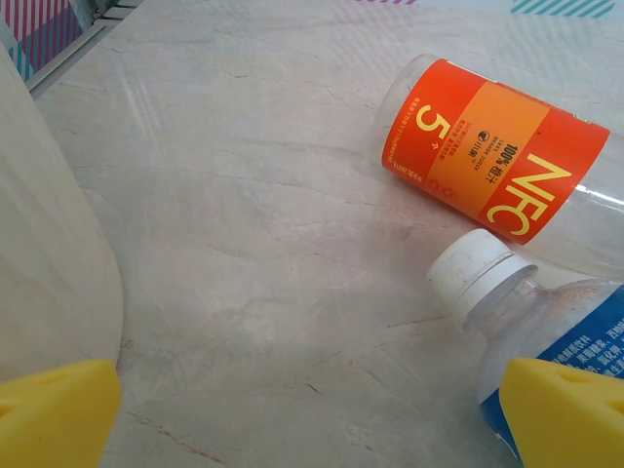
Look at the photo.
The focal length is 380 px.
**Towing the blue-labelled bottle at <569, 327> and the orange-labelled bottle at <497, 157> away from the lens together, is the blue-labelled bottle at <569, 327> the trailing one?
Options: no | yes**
yes

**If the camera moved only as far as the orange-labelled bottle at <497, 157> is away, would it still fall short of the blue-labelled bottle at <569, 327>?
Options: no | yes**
no

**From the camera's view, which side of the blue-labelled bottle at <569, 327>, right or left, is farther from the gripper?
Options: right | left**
right

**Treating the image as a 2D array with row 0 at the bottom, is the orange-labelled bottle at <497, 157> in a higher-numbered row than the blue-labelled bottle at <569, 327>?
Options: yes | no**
yes

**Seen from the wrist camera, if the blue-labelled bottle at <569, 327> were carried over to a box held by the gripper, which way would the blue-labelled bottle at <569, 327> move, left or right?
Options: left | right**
left

